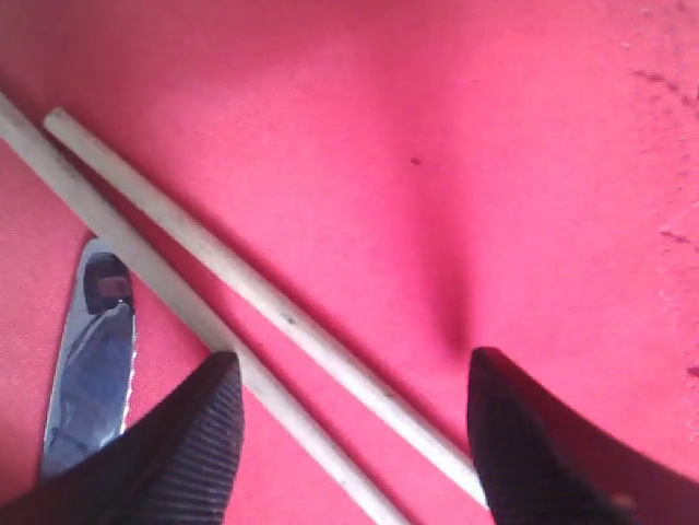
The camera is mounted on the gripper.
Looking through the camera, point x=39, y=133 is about 0.11 metres away.
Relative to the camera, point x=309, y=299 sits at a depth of 0.12 metres.
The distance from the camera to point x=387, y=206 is 0.12 metres.
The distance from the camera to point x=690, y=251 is 0.12 metres.
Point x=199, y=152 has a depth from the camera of 0.11 metres.
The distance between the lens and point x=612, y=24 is 0.10 metres.
